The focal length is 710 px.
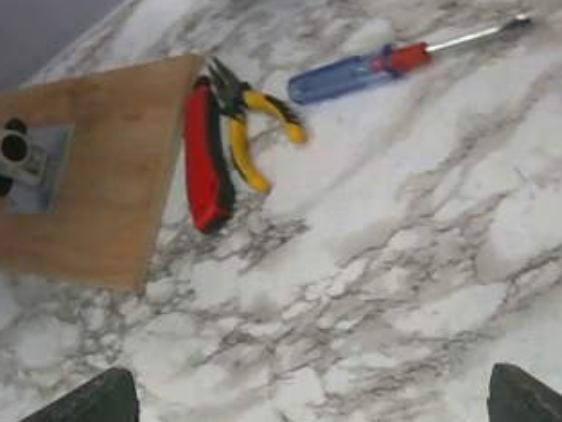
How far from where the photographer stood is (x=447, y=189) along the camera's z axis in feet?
1.442

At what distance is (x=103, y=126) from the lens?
730 millimetres

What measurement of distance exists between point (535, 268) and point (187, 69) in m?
0.393

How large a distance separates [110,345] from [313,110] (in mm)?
277

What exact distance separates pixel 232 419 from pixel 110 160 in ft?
1.014

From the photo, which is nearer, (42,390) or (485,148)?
(485,148)

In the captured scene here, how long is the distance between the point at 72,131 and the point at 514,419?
2.333 feet

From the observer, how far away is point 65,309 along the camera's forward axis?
70.1cm

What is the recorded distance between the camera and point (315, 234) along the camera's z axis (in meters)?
0.506

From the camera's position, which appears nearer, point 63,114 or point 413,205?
point 413,205

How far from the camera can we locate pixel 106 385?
0.133 metres

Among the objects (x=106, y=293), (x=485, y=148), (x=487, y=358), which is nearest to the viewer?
(x=487, y=358)

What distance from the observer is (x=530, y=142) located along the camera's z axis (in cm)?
41.1

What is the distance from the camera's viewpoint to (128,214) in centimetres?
65.4

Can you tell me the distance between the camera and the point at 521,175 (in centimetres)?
40.8

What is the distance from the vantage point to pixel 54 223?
0.742 metres

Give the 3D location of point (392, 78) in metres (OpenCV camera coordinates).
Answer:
(0.078, -0.092, 0.501)

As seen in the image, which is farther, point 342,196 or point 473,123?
point 342,196

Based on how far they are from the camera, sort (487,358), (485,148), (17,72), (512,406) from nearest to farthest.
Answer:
(512,406), (487,358), (485,148), (17,72)

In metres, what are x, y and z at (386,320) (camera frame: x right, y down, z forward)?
(0.067, 0.070, 0.440)

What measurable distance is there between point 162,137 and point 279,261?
197mm

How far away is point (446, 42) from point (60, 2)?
0.518 m

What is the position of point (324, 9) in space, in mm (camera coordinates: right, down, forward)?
(35, -158, 577)
